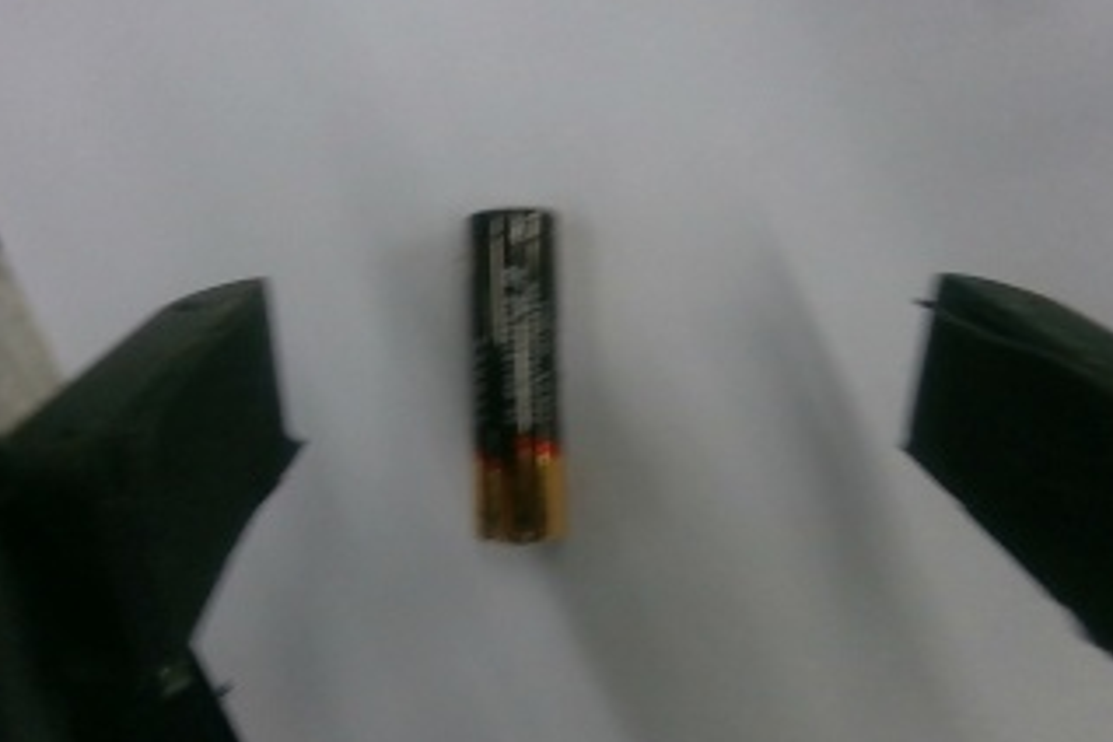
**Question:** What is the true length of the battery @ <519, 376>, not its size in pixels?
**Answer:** approximately 1.9 inches

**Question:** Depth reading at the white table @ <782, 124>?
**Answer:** approximately 4.8 inches

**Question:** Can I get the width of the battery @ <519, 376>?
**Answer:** approximately 0.5 inches

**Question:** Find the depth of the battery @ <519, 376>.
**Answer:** approximately 4.4 inches

